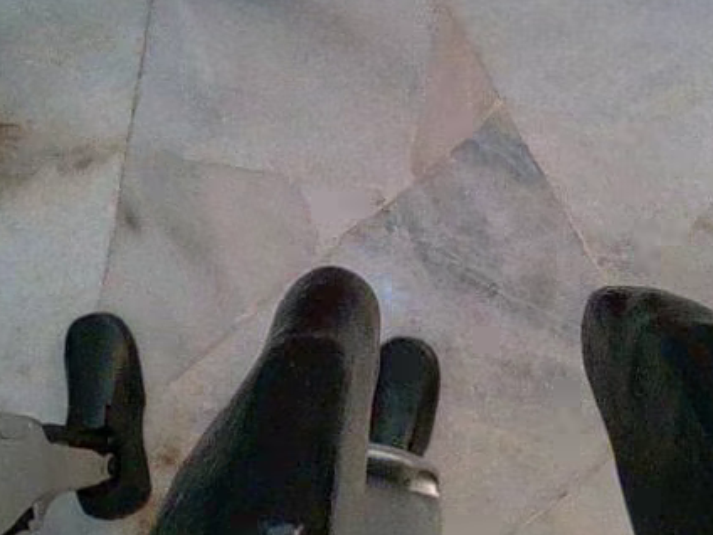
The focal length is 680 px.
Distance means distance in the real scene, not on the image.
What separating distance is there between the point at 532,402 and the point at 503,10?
0.36 m

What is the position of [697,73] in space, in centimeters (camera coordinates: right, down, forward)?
(31.1, -17.7, 60.5)

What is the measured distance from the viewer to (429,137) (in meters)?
0.63

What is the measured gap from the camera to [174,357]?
67.0 cm

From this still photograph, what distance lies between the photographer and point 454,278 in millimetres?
634

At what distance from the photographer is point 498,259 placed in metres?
0.63

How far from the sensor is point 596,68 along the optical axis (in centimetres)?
61.4

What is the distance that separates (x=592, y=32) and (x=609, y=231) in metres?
0.18

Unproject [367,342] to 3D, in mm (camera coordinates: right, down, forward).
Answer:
(1, 10, 87)

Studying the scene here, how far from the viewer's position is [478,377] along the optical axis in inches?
24.87

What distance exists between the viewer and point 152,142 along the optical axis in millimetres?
667

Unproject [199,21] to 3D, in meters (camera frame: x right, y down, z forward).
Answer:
(-0.150, -0.236, 0.659)

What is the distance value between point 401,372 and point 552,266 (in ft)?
0.56

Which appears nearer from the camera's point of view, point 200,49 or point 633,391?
point 633,391

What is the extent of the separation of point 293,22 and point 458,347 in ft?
1.13

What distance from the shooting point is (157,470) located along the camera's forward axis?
67.7 centimetres

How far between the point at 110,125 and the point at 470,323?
0.40m

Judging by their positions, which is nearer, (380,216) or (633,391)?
(633,391)

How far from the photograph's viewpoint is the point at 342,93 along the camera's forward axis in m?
0.64

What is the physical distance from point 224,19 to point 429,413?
0.42 metres

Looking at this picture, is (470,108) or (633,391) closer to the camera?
(633,391)
